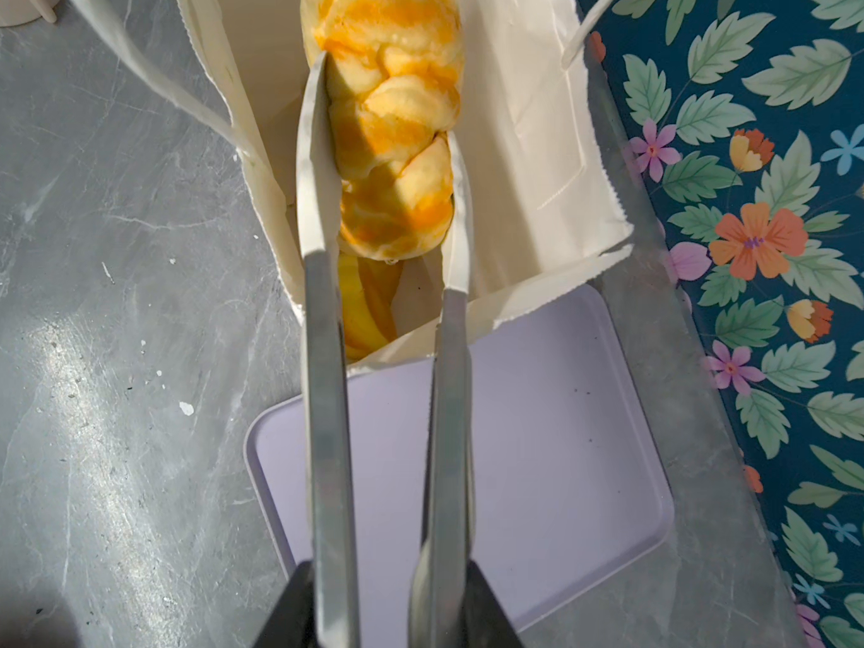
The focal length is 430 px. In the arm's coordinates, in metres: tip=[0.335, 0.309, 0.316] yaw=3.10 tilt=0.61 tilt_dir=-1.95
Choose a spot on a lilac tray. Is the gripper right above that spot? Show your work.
Lilac tray: pixel (576, 511)
Going straight down, the gripper lands at: (304, 434)
Error right in the picture ≈ 0.270 m
Error up in the picture ≈ -0.077 m
Picture right, in the arm's axes = (cos(yaw), sin(yaw)) = (cos(3.10), sin(3.10)) = (-0.999, 0.042)
Picture up, in the arm's axes = (-sin(yaw), cos(yaw)) = (-0.042, -0.999)
Move = error right × picture right + error up × picture up = 0.270 × (-0.999, 0.042) + (-0.077) × (-0.042, -0.999) = (-0.266, 0.088) m
New position = tip + move = (0.335, 0.309) + (-0.266, 0.088) = (0.069, 0.397) m
Length of the move = √((-0.266)² + 0.088²) = 0.280 m
Lined up (within 0.02 m)? 0.280 ≥ 0.02, so no
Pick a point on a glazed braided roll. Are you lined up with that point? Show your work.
Glazed braided roll: pixel (382, 21)
Going straight down, the gripper lands at: (304, 434)
Error right in the picture ≈ 0.009 m
Error up in the picture ≈ 0.154 m
Picture right, in the arm's axes = (cos(yaw), sin(yaw)) = (cos(3.10), sin(3.10)) = (-0.999, 0.042)
Picture up, in the arm's axes = (-sin(yaw), cos(yaw)) = (-0.042, -0.999)
Move = error right × picture right + error up × picture up = 0.009 × (-0.999, 0.042) + 0.154 × (-0.042, -0.999) = (-0.015, -0.153) m
New position = tip + move = (0.335, 0.309) + (-0.015, -0.153) = (0.320, 0.156) m
Length of the move = √((-0.015)² + (-0.153)²) = 0.154 m
Lined up (within 0.02 m)? 0.154 ≥ 0.02, so no
